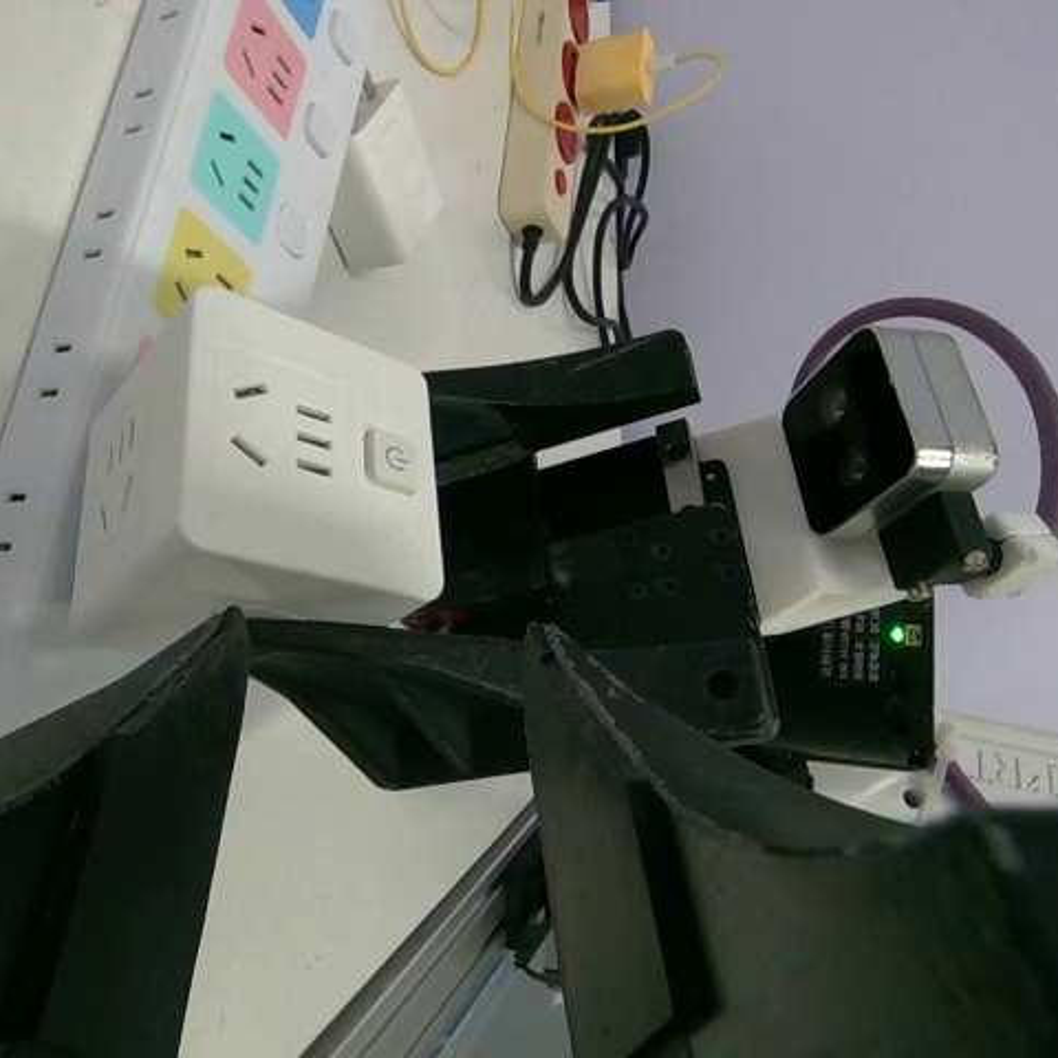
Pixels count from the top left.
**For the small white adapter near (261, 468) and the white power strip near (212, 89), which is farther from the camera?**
It's the white power strip.

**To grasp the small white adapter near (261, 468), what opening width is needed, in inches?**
Best guess: 3.1 in.

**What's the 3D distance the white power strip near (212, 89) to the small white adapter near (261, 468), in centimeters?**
They're about 15.6 cm apart.

